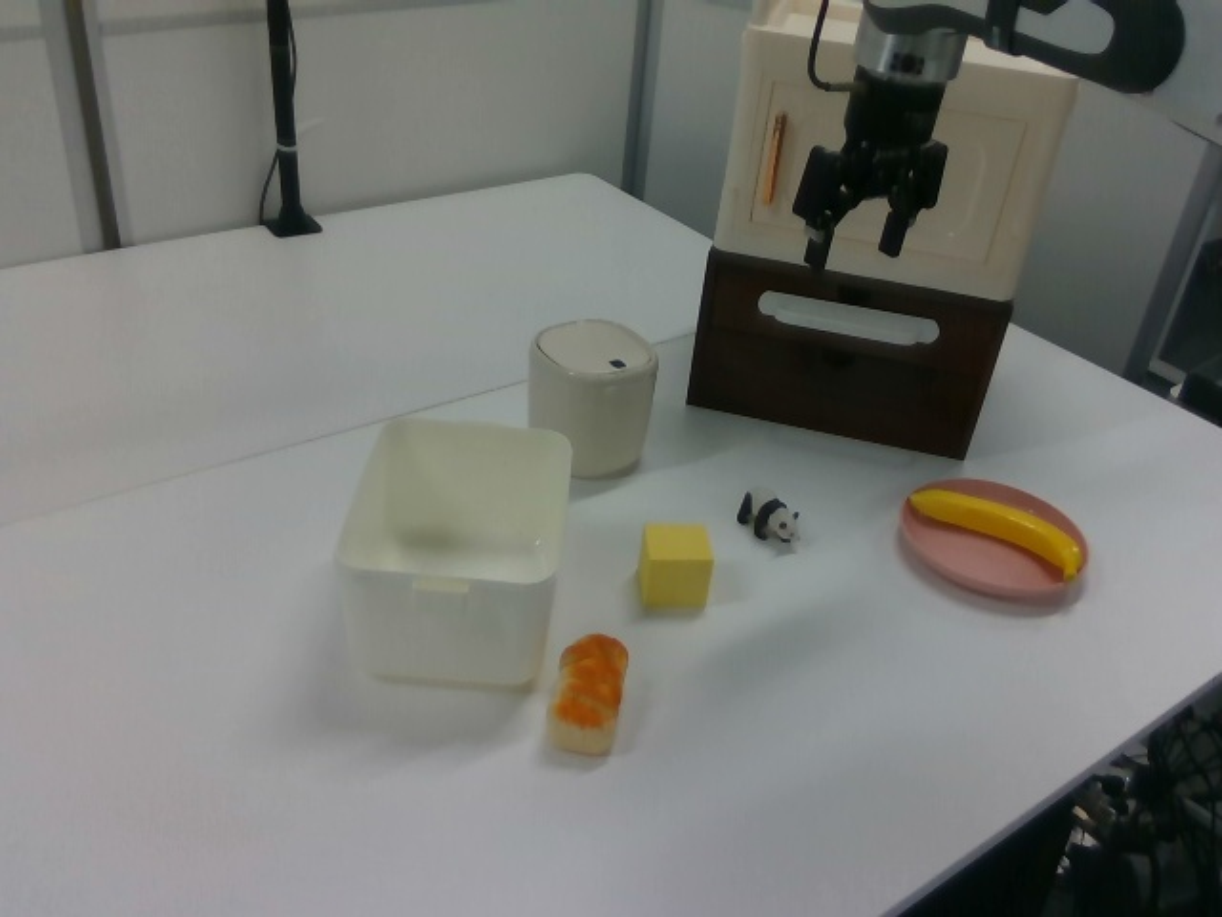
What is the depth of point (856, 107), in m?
0.967
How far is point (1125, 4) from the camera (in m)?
0.669
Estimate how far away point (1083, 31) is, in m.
0.691
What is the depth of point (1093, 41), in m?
0.688
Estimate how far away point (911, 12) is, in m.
0.785
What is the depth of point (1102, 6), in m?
0.679
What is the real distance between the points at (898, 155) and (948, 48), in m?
0.105
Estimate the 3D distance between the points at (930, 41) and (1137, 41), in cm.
26.0
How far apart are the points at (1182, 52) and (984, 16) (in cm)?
12.8
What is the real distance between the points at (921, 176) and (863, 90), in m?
0.122
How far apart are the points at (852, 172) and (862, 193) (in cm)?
2.1
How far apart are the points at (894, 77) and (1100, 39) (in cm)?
26.9
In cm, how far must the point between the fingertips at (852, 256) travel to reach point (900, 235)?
4.9
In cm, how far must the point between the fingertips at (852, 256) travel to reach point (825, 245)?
5.4
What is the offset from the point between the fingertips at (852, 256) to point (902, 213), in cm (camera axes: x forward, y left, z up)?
-0.2, -4.5, 3.9
